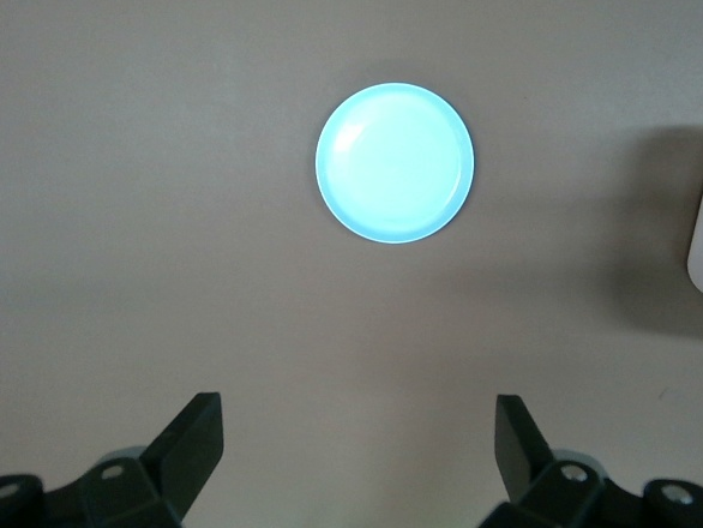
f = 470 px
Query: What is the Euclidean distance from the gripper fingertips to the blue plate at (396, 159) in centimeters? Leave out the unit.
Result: 42.4
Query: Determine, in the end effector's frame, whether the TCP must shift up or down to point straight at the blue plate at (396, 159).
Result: up
